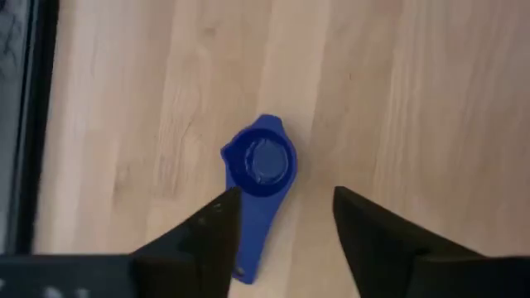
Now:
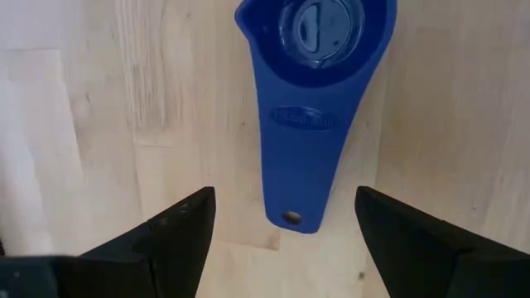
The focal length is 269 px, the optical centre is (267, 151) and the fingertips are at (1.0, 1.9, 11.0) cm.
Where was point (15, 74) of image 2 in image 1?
[84, 144]
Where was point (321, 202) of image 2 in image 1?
[256, 258]
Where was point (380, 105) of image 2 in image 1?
[296, 210]
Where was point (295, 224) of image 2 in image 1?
[241, 276]
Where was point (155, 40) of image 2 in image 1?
[178, 145]
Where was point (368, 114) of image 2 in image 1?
[290, 214]
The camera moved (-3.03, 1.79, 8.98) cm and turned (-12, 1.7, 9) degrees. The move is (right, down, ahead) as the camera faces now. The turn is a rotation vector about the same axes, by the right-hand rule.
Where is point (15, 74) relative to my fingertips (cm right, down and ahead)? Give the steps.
In image 1: (84, 144)
Lens distortion: small
With the camera's turn undone = (84, 144) rotated by (12, -1.7, -9) degrees = (66, 117)
Parallax in x = 66 − 15 = 51 px
Pixels from centre = 66 − 267 = -201 px
Depth = (focal length × move right − pixels from centre × move ahead) / parallax = (269 × (-3.03) − (-201) × 8.98) / 51 = (-815.07 − (-1804.98)) / 51 = 989.91 / 51 = 19.4 cm
Right of the camera ≈ -18.4 cm
Down from the camera ≈ -5.6 cm
Offset = (right, down, depth) − fingertips = (-18.4, -5.6, 19.4) − (1.0, 1.9, 11.0) = (-19.4, -7.5, 8.4) cm
If I closed now, would that point be between the fingertips? no
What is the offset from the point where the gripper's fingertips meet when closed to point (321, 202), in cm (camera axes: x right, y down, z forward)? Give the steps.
In image 1: (256, 258)
Lens distortion: small
With the camera's turn undone = (256, 258) rotated by (12, -1.7, -9) degrees = (261, 198)
Parallax in x = 261 − 321 = -60 px
Pixels from centre = 261 − 267 = -6 px
Depth = (focal length × move right − pixels from centre × move ahead) / parallax = (269 × (-3.03) − (-6) × 8.98) / (-60) = (-815.07 − (-53.88)) / (-60) = -761.19 / (-60) = 12.7 cm
Right of the camera = (x − centre x) × depth / focal length = (321 − 267) × 12.7 / 269 = 2.5 cm
Down from the camera = (y − centre y) × depth / focal length = (202 − 151) × 12.7 / 269 = 2.4 cm
Offset = (right, down, depth) − fingertips = (2.5, 2.4, 12.7) − (1.0, 1.9, 11.0) = (1.5, 0.5, 1.7) cm
If I closed now, would that point be between the fingertips? maybe
